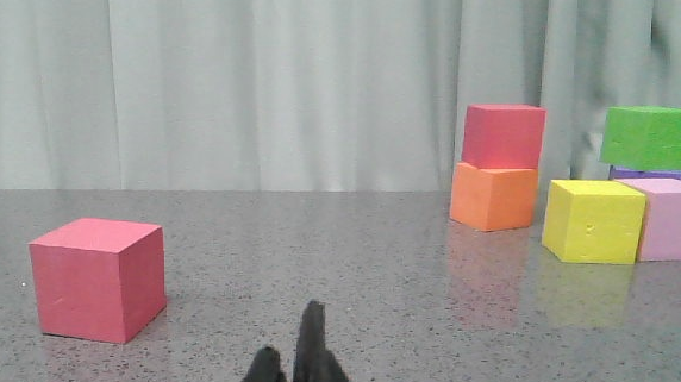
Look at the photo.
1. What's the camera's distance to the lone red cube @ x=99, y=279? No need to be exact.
0.35 metres
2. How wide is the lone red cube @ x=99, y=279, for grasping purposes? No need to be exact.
0.08 metres
